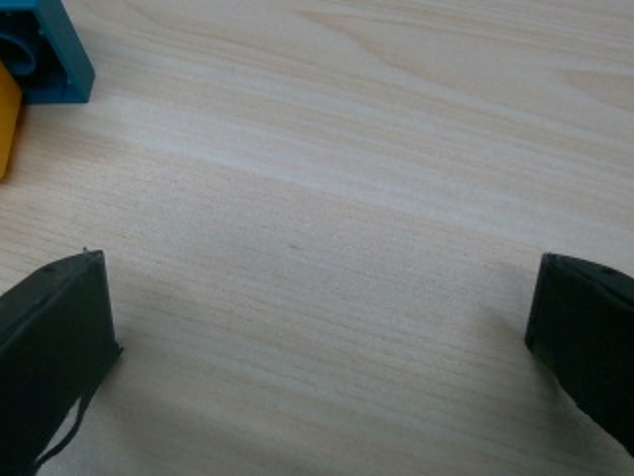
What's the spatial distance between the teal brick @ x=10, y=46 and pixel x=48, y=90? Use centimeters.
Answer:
1.4 centimeters
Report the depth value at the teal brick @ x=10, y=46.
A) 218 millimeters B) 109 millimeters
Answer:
B
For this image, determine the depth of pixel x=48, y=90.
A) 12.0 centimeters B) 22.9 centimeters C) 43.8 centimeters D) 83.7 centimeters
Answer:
A
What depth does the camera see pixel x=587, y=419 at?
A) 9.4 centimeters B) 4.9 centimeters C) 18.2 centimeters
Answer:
A
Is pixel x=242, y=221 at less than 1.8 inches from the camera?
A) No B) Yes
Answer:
A
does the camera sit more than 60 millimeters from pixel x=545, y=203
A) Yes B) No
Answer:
A
